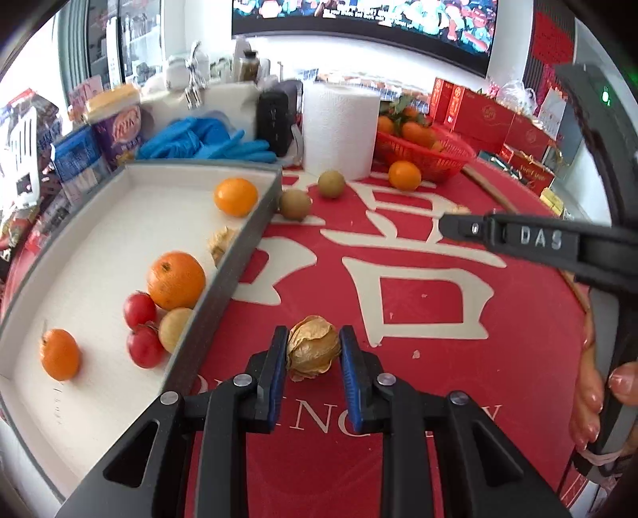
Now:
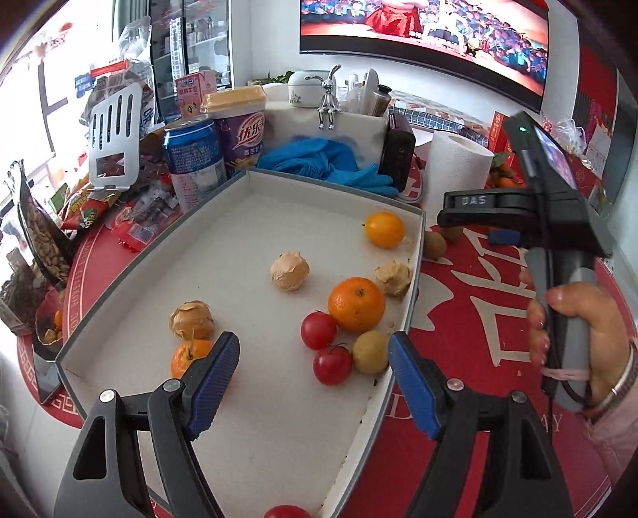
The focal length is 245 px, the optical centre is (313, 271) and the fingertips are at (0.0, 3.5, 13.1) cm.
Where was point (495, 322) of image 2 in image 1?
[378, 288]
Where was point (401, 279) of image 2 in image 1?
[225, 247]
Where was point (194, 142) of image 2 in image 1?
[71, 151]
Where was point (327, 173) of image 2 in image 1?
[196, 151]
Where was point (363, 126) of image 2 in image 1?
[231, 96]
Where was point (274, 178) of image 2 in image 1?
[145, 167]
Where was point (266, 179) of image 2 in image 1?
[140, 169]
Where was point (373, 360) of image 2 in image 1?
[169, 339]
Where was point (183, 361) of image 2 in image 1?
[42, 347]
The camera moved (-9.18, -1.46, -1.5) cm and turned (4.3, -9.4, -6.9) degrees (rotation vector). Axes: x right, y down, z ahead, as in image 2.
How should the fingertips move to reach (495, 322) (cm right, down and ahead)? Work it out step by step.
In image 1: (378, 288)
Lens distortion: too large to triangulate
Depth by eye ~ 17.0 cm
Right of the camera ~ 16.1 cm
Down from the camera ~ 4.5 cm
From the fingertips = (right, down, depth) - fingertips = (16.1, 4.5, 17.0) - (0.0, 3.5, 13.1) = (16.1, 1.0, 3.9) cm
Is that point where the fingertips would close? no
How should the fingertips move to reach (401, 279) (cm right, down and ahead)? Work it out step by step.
In image 1: (225, 247)
Lens distortion: small
Corrected for the turn = (225, 247) rotated by (-4.3, 9.4, 6.9) degrees = (271, 259)
Disparity in x = 271 - 401 = -130 px
Pixels from centre = 271 - 313 = -42 px
Depth = (focal length * move right - pixels from centre * move ahead) / disparity = (245 * (-9.18) - (-42) * (-1.5)) / (-130) = (-2249.1 - 63) / (-130) = -2312.1 / (-130) = 17.8 cm
Right of the camera ~ 6.7 cm
Down from the camera ~ 0.6 cm
From the fingertips = (right, down, depth) - fingertips = (6.7, 0.6, 17.8) - (0.0, 3.5, 13.1) = (6.7, -2.9, 4.7) cm
Is that point where the fingertips would close? no
